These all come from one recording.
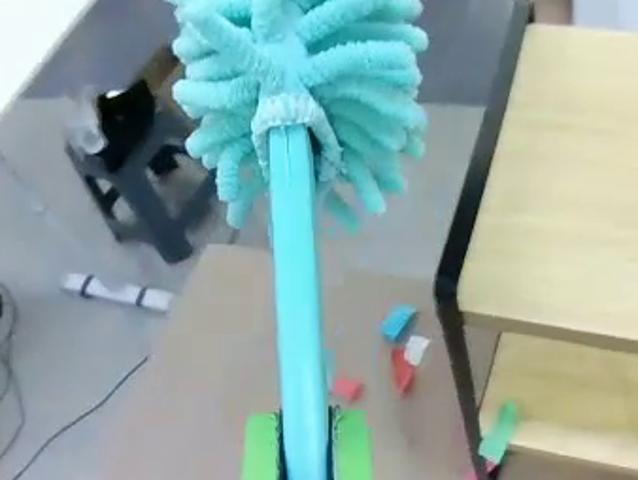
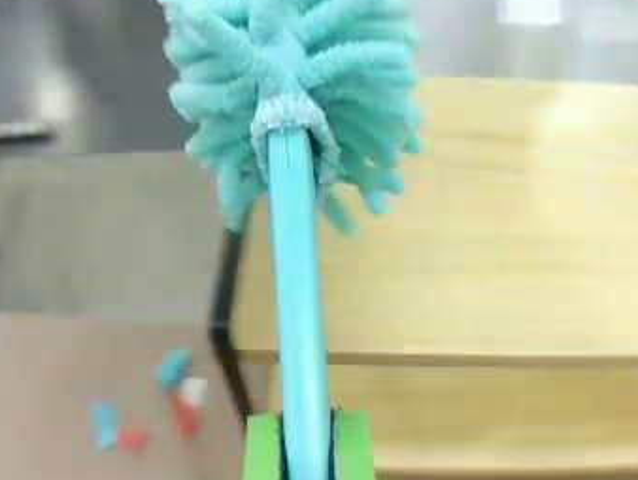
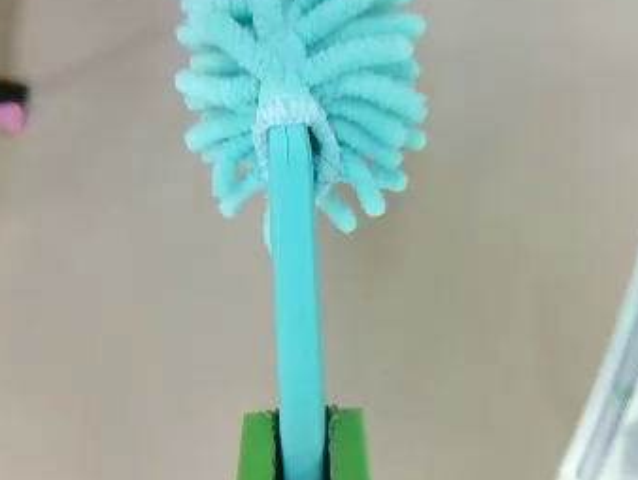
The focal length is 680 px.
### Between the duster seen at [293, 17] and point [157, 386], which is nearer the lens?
The duster seen at [293, 17]

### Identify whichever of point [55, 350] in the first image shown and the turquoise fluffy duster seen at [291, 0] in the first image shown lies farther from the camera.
Point [55, 350] in the first image shown

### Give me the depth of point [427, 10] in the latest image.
14.6in

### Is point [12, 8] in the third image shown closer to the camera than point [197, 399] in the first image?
Yes

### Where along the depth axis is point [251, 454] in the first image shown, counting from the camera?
4.9in

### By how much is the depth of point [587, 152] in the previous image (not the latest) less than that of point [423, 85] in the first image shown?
69.4in

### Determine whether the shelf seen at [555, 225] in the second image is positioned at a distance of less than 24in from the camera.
Yes

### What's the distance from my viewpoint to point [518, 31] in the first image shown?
15.4in

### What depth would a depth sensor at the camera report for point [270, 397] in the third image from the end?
26.9in

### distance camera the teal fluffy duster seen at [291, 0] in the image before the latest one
5.9in

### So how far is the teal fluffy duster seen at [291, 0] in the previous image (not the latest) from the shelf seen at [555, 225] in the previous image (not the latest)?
9.9in

